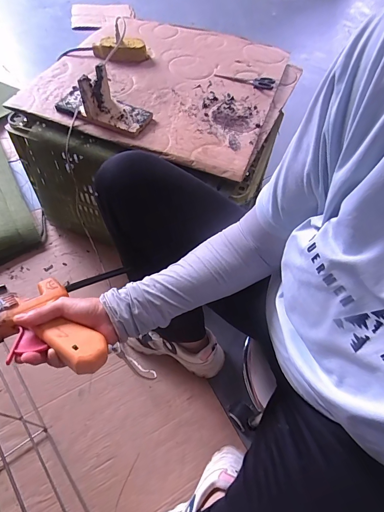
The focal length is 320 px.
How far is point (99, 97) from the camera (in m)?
0.628
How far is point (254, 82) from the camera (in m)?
0.788
